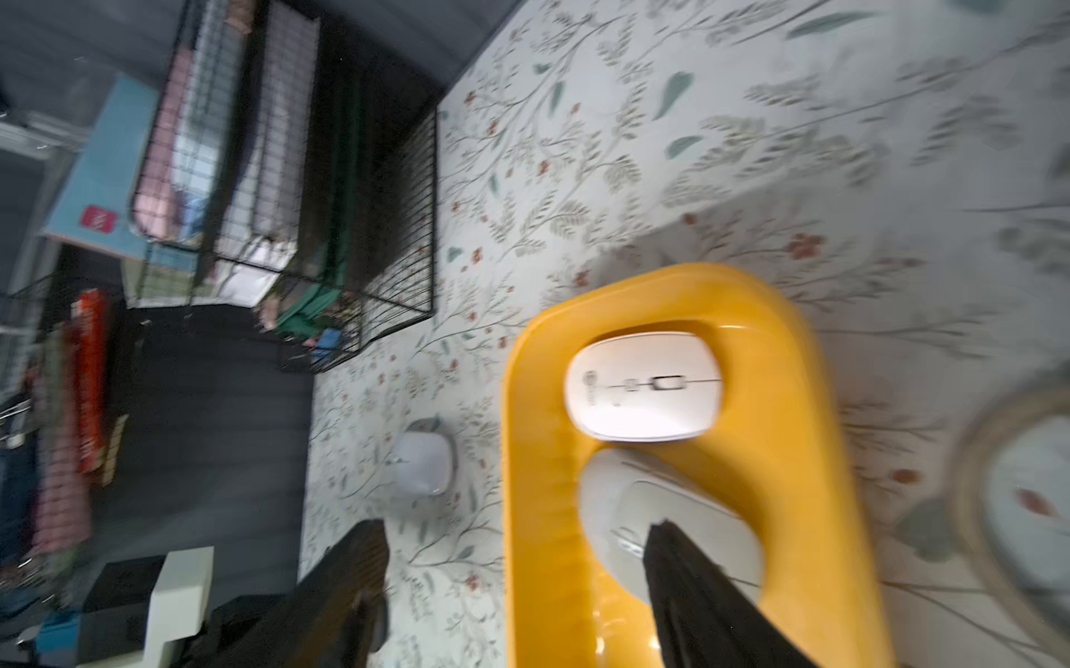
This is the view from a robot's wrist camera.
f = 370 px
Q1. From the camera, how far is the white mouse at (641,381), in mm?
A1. 211 millimetres

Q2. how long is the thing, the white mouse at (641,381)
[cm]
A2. 9.0 centimetres

